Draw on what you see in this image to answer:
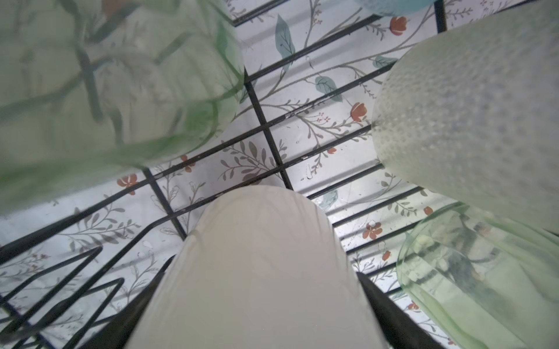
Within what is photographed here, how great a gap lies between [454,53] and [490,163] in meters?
0.043

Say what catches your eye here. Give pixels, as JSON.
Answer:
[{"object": "cream mug", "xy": [259, 230]}]

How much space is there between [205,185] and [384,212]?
147mm

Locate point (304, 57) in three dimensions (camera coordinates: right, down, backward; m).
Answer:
(0.027, -0.071, -0.127)

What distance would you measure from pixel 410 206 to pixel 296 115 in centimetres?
12.0

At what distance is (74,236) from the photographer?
0.157 metres

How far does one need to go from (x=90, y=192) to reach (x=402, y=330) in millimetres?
197

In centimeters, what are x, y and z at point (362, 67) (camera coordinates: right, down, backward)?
(6.7, -6.6, -13.0)

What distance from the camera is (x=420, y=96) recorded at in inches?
3.32

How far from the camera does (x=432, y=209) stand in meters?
0.162

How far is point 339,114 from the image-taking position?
5.43 inches

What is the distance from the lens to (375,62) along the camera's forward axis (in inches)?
5.09

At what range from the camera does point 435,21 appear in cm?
12.4

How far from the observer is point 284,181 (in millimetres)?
150

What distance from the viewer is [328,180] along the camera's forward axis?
15.1 centimetres

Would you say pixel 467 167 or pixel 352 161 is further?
pixel 352 161

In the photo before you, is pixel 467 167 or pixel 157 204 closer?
pixel 467 167
